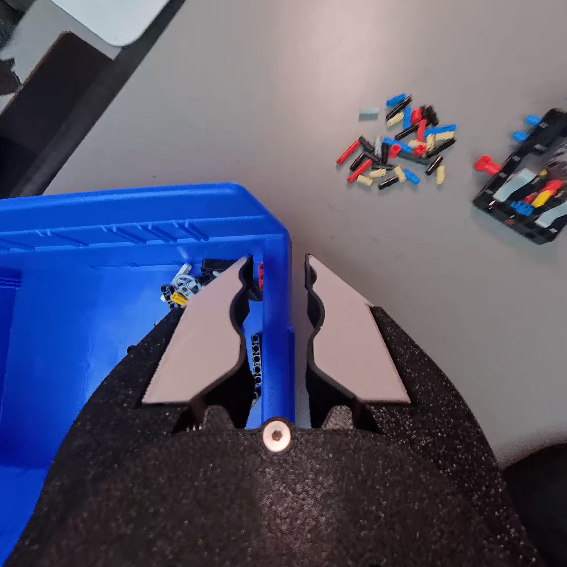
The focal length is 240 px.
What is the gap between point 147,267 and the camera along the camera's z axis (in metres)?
0.220

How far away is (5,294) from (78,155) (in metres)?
0.156

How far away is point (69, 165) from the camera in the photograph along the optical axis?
0.248m

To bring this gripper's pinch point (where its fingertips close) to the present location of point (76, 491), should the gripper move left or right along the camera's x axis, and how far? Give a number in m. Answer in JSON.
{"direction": "left", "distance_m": 0.041}

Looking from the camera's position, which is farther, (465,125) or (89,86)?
(89,86)

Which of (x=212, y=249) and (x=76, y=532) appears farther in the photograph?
(x=212, y=249)

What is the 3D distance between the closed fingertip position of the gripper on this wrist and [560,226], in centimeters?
19.2

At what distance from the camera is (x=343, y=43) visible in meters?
0.214

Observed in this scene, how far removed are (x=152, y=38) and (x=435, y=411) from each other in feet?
1.266

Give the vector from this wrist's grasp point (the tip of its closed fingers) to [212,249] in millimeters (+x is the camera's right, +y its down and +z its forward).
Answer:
(-52, -10, 22)

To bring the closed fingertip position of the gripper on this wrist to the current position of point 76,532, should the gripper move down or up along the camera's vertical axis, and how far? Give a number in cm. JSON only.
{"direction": "down", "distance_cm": 5.6}

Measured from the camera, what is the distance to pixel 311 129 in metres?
0.212

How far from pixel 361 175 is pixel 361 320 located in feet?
0.498

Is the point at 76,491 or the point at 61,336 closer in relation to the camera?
the point at 76,491

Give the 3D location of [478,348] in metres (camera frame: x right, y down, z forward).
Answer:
(0.142, 0.048, 0.174)

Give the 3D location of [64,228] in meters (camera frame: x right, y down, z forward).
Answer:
(-0.134, -0.033, 0.145)

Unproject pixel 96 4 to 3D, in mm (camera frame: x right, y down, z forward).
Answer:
(-204, -304, 259)

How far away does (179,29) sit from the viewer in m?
0.244

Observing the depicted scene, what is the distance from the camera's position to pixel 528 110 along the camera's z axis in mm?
185

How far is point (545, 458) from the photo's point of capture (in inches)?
6.15

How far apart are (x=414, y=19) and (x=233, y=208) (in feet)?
0.823

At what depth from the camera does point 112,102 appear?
0.248m

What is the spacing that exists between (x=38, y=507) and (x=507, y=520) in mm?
88

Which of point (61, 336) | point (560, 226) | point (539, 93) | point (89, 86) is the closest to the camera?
point (560, 226)

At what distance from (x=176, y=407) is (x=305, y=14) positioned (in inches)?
13.04

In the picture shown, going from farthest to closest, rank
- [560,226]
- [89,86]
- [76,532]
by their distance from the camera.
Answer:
[89,86], [560,226], [76,532]

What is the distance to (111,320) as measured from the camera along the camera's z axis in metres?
0.220
